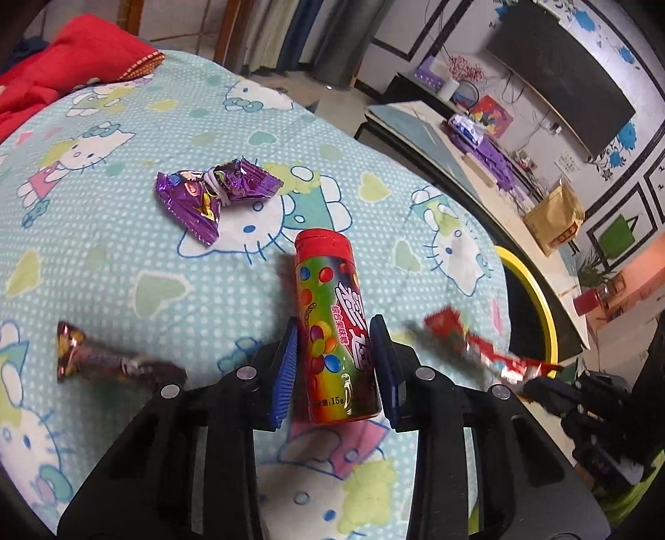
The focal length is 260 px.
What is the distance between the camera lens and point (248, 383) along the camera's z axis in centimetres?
7.4

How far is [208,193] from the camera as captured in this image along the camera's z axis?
0.445 ft

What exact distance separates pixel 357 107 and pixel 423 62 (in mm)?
741

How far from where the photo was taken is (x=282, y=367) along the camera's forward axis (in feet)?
0.275

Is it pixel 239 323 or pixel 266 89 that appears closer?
pixel 239 323

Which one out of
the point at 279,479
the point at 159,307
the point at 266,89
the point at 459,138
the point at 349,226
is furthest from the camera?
the point at 459,138

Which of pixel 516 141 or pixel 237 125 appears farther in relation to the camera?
pixel 516 141

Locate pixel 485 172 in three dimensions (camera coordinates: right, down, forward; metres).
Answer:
(0.567, -0.359, 0.780)

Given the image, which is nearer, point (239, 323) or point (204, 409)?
point (204, 409)

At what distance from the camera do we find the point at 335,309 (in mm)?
108

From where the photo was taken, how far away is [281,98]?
25.1 centimetres

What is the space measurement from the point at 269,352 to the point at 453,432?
0.071m

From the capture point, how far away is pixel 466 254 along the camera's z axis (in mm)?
210

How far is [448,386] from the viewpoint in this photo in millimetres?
70

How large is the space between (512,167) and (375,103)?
1.334 m

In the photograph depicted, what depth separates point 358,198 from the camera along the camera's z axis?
0.211 meters

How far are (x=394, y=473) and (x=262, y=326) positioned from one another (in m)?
0.106

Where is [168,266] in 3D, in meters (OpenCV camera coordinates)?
(-0.089, -0.001, 0.119)

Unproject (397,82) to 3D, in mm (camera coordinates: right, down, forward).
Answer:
(474, -1364, 1461)

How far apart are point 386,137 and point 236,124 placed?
24.98 inches

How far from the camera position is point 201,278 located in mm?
125

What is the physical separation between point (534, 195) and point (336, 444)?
2.041 meters

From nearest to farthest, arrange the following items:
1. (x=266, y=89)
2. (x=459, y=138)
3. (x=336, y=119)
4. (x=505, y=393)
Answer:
(x=505, y=393), (x=266, y=89), (x=459, y=138), (x=336, y=119)
